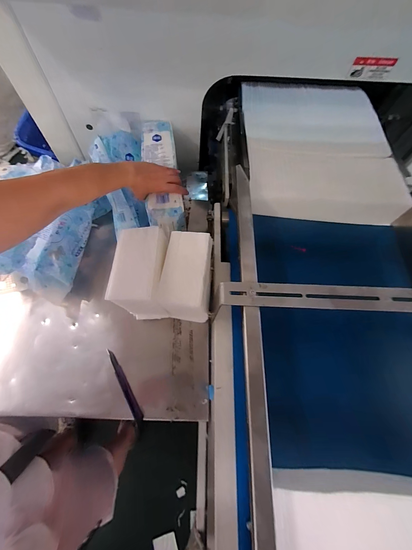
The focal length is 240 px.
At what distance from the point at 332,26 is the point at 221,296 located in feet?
1.886

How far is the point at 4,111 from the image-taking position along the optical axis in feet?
5.006

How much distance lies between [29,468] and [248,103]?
0.986 metres

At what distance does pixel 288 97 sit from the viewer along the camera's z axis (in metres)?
0.712

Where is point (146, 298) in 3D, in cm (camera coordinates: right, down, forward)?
(-11.3, 4.0, 45.1)

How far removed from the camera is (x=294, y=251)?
61.9 centimetres

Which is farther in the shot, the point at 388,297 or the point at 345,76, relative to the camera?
the point at 345,76

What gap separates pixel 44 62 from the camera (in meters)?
0.507

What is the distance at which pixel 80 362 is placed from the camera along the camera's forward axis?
0.572m

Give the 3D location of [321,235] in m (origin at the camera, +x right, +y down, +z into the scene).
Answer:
(0.299, -0.110, 0.639)

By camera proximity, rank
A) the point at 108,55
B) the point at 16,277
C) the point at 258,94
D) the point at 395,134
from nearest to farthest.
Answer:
the point at 108,55 → the point at 16,277 → the point at 258,94 → the point at 395,134

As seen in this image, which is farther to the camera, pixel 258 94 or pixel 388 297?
pixel 258 94

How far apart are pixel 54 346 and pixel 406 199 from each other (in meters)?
0.907

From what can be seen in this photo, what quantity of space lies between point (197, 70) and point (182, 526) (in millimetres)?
1648

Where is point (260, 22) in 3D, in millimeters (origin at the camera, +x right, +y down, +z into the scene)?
(105, -497, 426)

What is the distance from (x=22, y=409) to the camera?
21.08 inches

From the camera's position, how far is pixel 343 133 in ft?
2.188

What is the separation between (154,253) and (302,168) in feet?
1.458

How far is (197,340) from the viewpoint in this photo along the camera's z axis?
61.5 cm

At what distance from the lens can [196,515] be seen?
108.5cm

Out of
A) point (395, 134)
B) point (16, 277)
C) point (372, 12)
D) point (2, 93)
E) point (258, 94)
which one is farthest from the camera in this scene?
point (2, 93)

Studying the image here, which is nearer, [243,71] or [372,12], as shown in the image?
[372,12]

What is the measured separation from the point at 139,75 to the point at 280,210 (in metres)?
0.502
